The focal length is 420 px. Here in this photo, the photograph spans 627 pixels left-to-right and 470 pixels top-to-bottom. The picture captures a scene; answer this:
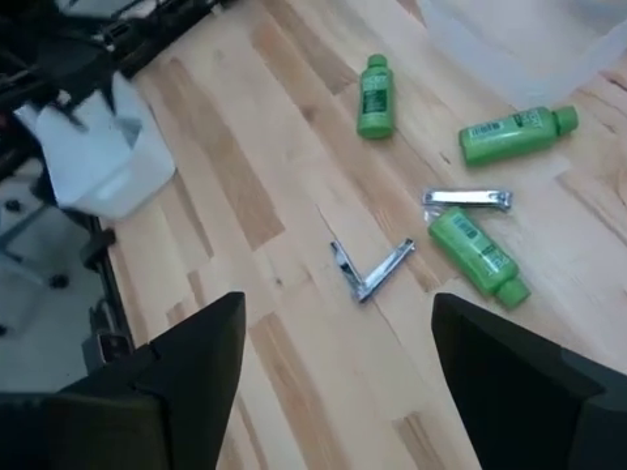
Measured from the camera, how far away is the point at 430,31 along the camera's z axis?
0.49 meters

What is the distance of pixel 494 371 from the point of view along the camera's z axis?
7.9cm

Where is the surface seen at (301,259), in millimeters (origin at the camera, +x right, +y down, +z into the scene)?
(-14, 26, 461)

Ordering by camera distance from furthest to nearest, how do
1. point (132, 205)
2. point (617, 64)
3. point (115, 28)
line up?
1. point (115, 28)
2. point (132, 205)
3. point (617, 64)

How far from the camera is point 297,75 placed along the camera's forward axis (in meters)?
0.55

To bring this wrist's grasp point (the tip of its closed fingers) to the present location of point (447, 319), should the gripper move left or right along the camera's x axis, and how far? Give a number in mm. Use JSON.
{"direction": "right", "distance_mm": 24}

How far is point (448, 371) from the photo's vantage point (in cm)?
9.8

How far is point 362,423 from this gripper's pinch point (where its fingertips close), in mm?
316

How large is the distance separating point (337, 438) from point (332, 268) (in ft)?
0.53

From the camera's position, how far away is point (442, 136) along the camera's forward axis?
0.45 meters

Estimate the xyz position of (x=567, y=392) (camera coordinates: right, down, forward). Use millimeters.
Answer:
(36, 23, 61)

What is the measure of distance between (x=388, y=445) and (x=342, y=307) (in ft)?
0.43

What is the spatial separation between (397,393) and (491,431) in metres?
0.32

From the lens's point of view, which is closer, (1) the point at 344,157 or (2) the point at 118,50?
(1) the point at 344,157

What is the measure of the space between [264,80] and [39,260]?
1.75m

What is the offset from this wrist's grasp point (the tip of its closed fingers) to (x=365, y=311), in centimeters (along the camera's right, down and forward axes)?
(4.3, 5.6, 30.8)

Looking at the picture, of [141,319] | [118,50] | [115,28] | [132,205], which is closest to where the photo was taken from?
[141,319]

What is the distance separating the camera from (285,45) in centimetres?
57.7

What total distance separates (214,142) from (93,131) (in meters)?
0.21

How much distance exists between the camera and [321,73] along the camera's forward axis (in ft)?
1.76

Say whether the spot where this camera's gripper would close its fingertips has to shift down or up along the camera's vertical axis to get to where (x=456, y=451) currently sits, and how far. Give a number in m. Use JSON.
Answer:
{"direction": "down", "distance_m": 0.159}

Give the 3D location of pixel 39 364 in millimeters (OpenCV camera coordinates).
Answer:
(-1093, 519, 1641)

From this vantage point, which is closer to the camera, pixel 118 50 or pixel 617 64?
pixel 617 64

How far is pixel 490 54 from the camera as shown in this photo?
0.44 meters

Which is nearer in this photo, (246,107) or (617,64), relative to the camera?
(617,64)

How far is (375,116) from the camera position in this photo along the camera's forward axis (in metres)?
0.46

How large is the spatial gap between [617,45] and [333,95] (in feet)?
0.92
